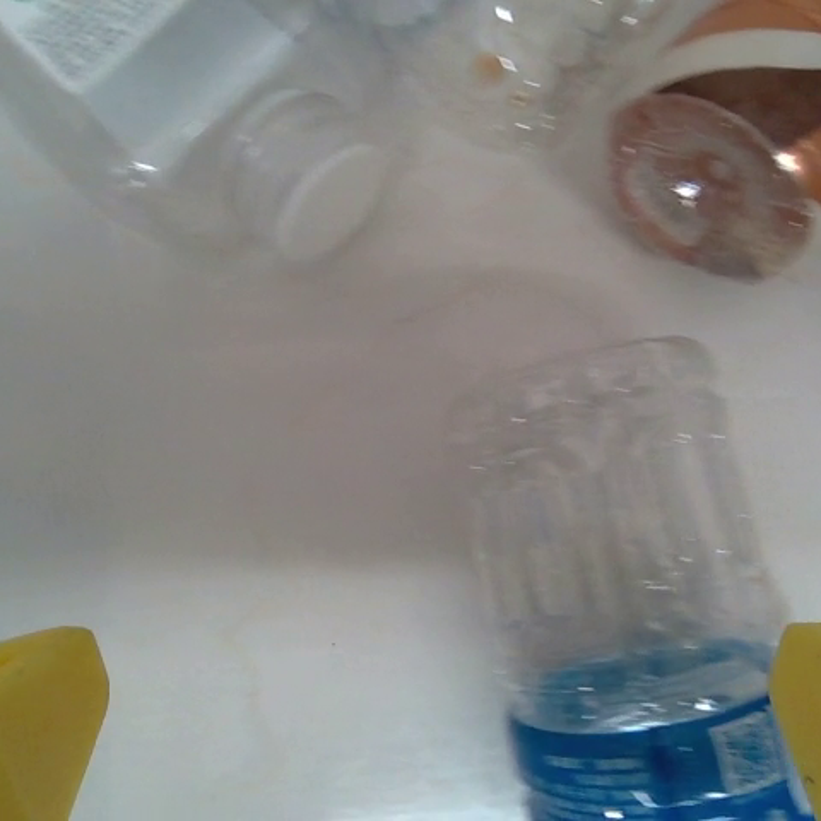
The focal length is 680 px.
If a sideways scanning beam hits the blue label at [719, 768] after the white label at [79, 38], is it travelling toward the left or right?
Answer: right
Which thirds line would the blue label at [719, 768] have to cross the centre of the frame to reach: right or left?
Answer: left
